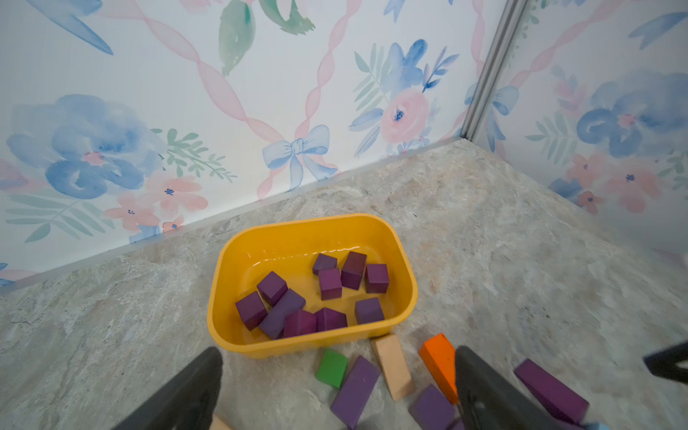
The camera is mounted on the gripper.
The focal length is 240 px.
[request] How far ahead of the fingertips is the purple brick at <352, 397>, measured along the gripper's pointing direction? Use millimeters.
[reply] ~86 mm.
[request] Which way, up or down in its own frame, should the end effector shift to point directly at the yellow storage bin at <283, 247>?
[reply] Down.
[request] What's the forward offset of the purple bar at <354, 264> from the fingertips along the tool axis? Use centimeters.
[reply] ~22.7 cm.
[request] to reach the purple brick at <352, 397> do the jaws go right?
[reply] Yes.
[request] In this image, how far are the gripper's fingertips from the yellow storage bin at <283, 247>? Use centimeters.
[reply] ~29.3 cm.
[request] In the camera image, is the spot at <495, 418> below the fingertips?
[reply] Yes.
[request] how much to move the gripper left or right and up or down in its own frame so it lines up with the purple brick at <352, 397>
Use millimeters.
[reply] Right 14 mm, then down 188 mm.
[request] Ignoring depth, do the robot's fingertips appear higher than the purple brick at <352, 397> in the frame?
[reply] Yes.
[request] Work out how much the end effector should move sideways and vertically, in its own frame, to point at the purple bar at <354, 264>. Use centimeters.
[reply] Right 2.3 cm, then down 13.1 cm.
